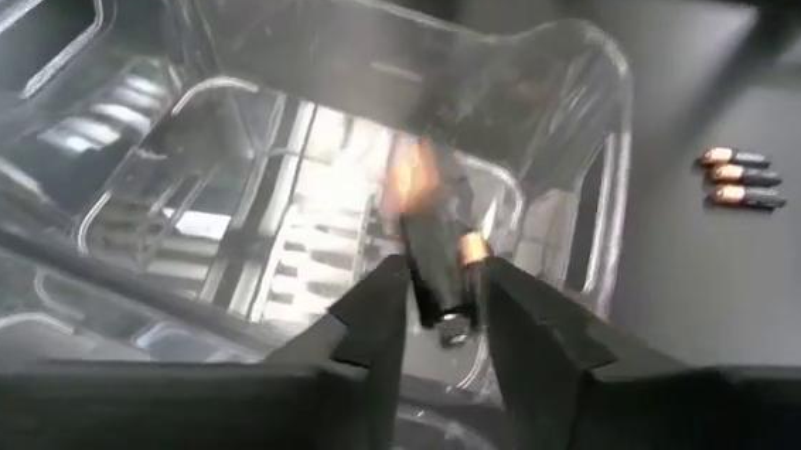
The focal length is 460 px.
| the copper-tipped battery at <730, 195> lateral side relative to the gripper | right |
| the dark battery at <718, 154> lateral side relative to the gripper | right |
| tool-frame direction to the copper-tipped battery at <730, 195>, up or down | down |
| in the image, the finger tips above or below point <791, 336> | above |
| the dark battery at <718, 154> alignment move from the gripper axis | 21.9 centimetres to the right and 2.6 centimetres down |
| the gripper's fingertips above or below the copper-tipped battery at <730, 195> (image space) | below |
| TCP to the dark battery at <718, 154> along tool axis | 22.8 centimetres |
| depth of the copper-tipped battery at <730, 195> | 31.0 centimetres |
